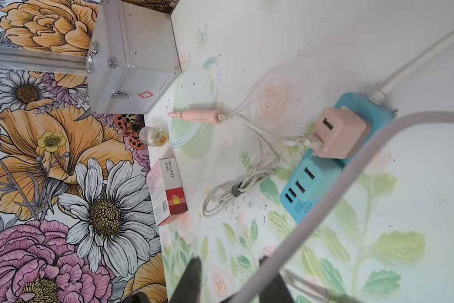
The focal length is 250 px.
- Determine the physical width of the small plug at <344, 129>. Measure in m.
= 0.050
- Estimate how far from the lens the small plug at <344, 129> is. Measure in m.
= 0.220
